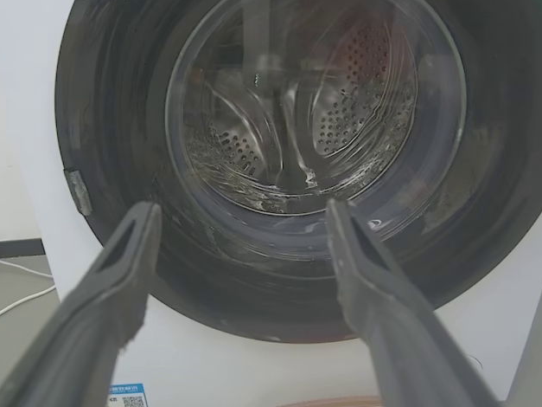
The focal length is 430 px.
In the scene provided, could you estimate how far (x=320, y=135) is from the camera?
494 millimetres

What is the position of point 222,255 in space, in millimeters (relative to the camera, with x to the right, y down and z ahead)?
(-55, 58, 479)

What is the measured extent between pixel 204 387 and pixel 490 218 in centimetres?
42.0

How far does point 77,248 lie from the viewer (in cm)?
46.9

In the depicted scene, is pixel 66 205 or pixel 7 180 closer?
pixel 66 205

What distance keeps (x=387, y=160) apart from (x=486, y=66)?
0.508 ft

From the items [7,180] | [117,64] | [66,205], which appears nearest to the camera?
[117,64]

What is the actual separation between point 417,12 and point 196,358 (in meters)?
0.477

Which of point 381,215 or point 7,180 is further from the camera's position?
point 7,180

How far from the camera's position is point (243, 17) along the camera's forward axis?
0.401m

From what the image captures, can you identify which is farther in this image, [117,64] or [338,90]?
[338,90]

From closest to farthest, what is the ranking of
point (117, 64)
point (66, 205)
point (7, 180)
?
point (117, 64)
point (66, 205)
point (7, 180)

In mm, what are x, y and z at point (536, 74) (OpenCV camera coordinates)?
(243, -118, 393)

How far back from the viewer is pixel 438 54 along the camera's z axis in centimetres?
42.2

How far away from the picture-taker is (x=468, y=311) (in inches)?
22.56

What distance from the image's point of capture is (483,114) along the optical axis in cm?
42.3

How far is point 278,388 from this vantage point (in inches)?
23.71

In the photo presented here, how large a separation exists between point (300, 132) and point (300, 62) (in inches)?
3.15

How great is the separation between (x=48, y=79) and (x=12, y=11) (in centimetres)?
6.4

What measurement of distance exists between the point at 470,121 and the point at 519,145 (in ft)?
0.168

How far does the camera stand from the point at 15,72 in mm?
381

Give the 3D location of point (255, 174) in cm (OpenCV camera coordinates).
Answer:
(-2.0, -3.4, 50.6)

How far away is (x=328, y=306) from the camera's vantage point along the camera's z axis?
0.497 metres
